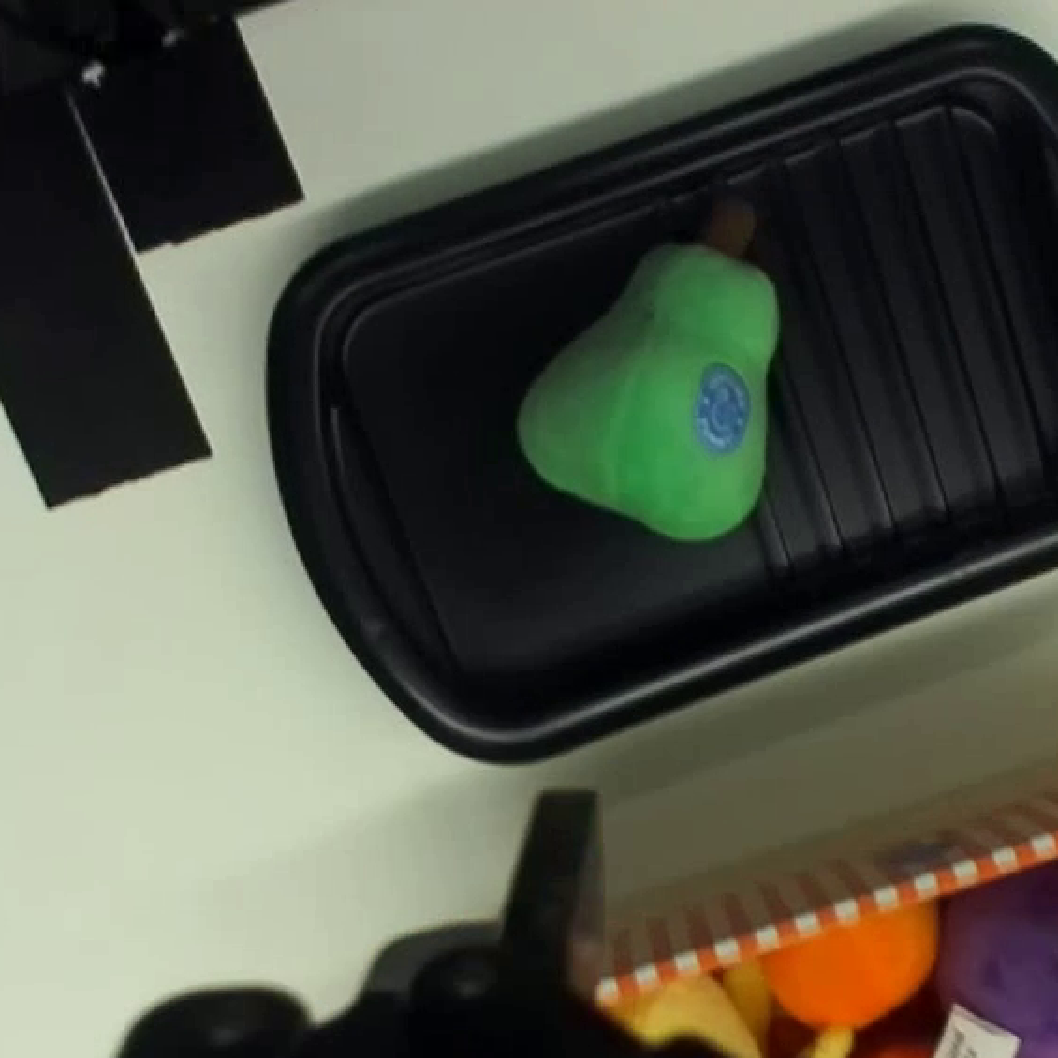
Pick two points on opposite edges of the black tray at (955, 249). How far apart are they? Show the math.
Real size ≈ 15.8 cm
Edge pixels: (637, 139), (816, 654)
Size in the image = √((816 − 637)² + (654 − 139)²) = 545 px
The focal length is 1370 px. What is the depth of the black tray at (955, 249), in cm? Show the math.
Depth = focal length × real size ÷ size in the image = 1370 × 15.8 ÷ 545 = 39.7 cm
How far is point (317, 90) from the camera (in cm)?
38.5
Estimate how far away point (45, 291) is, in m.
0.391
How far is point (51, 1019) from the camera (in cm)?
44.1
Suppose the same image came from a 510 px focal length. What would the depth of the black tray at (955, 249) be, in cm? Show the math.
Depth = focal length × real size ÷ size in the image = 510 × 15.8 ÷ 545 = 14.8 cm
